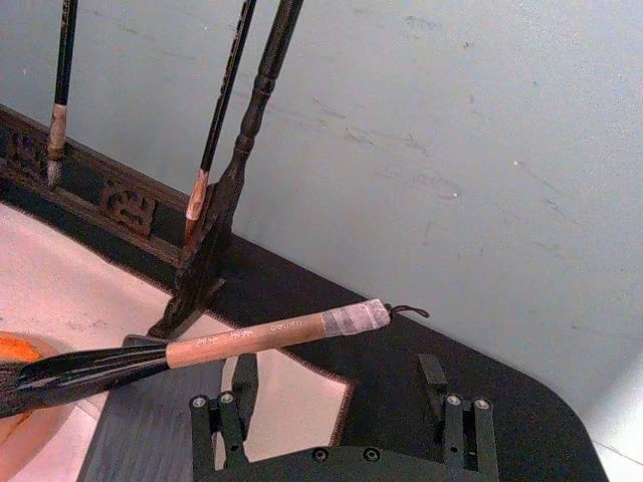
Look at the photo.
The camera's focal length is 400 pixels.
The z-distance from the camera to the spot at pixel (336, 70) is 400 mm.
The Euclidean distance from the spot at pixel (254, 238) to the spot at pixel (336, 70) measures 218 mm.
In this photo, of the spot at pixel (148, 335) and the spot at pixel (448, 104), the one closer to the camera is the spot at pixel (148, 335).
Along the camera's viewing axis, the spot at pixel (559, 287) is 414 mm out.
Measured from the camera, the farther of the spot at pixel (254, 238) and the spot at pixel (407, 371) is the spot at pixel (254, 238).
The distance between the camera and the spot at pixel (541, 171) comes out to 381 mm.
